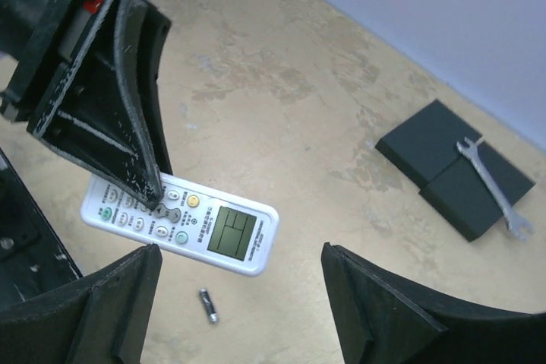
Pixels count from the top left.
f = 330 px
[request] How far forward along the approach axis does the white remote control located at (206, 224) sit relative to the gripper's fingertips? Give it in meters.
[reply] 0.048
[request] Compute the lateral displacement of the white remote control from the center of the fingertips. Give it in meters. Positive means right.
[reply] -0.023
